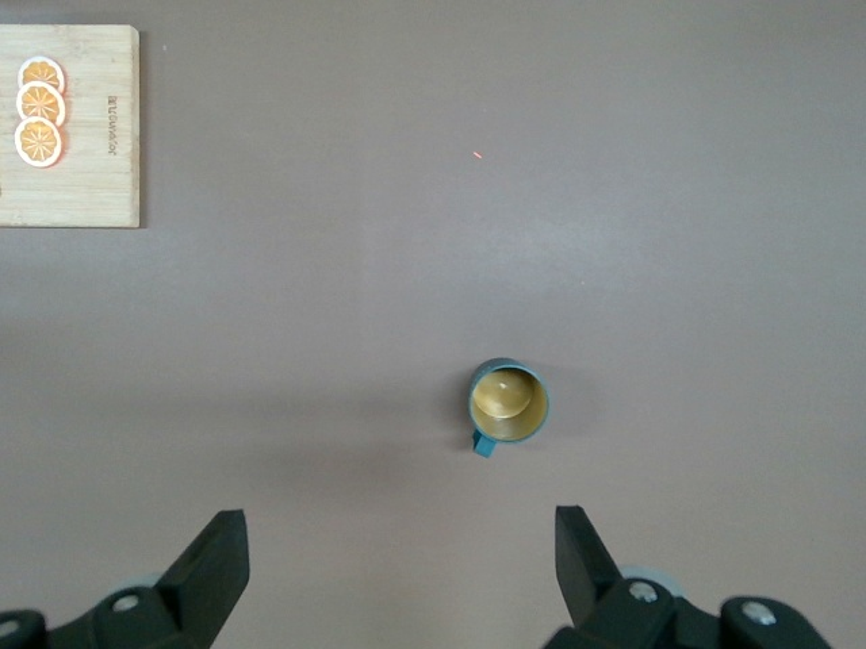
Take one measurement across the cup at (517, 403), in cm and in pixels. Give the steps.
Physical size ≈ 9.3 cm
Opposite edges: (468, 410), (549, 399)
Size in the image = √((549 - 468)² + (410 - 399)²) = 82 px
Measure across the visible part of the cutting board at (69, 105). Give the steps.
Physical size ≈ 23.6 cm
Opposite edges: (69, 26), (69, 226)
Size in the image = 226 - 26 = 200 px
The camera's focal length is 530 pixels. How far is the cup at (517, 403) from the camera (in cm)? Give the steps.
Distance from the camera = focal length × physical size / size in the image = 530 × 9.3 / 82 = 60.1 cm
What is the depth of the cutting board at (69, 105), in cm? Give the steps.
Distance from the camera = focal length × physical size / size in the image = 530 × 23.6 / 200 = 62.5 cm
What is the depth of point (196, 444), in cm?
64.7
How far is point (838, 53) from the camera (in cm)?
59.4
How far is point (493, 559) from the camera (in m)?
0.637
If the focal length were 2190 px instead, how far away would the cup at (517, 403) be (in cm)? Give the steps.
Distance from the camera = focal length × physical size / size in the image = 2190 × 9.3 / 82 = 248.4 cm
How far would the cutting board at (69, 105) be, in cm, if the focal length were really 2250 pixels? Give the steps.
Distance from the camera = focal length × physical size / size in the image = 2250 × 23.6 / 200 = 265.5 cm
